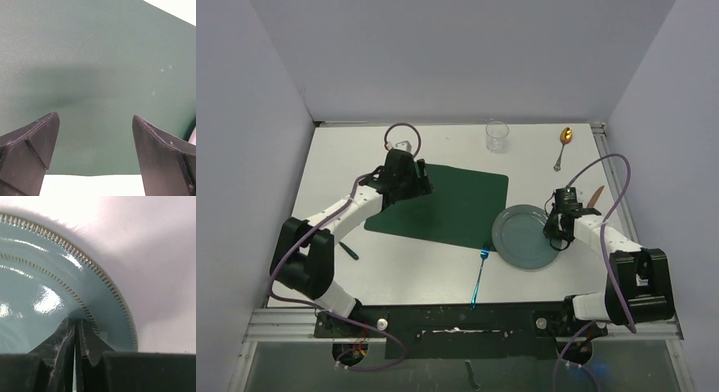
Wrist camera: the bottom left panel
| est. distance pixel 102,244 to pixel 60,235 (inches) | 1.2 |
| est. distance pixel 48,278 to pixel 124,236 (inches) | 2.4 |
| est. distance pixel 72,236 to pixel 87,355 (inches) | 3.5 |
| pixel 87,355 or pixel 102,244 nearer camera | pixel 87,355 |
